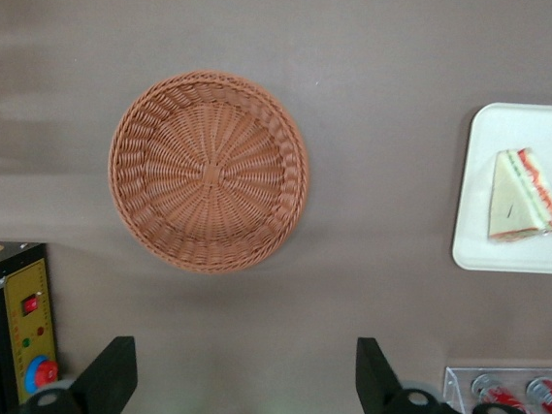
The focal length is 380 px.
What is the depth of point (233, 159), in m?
0.582
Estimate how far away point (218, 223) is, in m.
0.604
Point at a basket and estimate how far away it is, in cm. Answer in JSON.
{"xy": [209, 169], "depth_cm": 58.6}
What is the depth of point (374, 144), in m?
0.589
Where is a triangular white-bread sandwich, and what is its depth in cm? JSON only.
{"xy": [525, 210], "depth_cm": 52.2}
